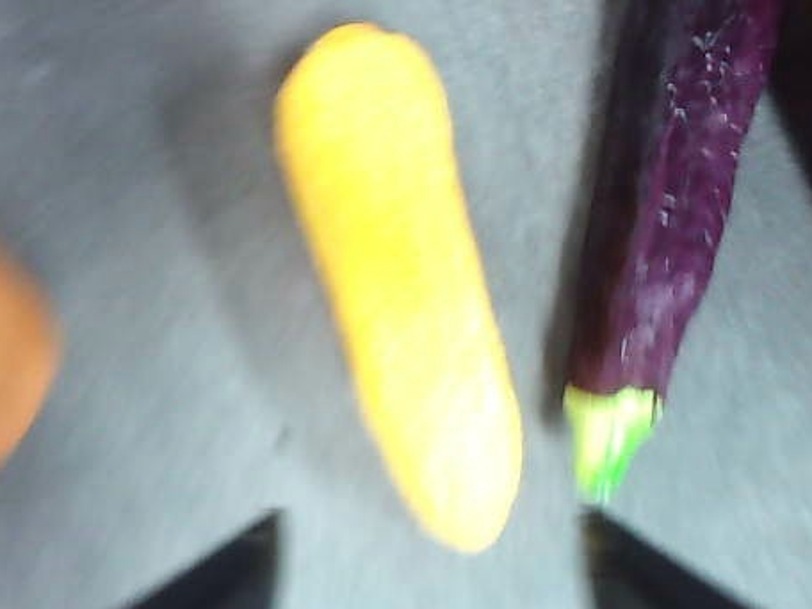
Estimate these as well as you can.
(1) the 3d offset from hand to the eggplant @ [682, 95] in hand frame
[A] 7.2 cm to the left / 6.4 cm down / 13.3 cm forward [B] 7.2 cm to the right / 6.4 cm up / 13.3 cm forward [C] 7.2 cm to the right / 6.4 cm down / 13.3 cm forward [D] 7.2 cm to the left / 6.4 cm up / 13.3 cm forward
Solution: [B]
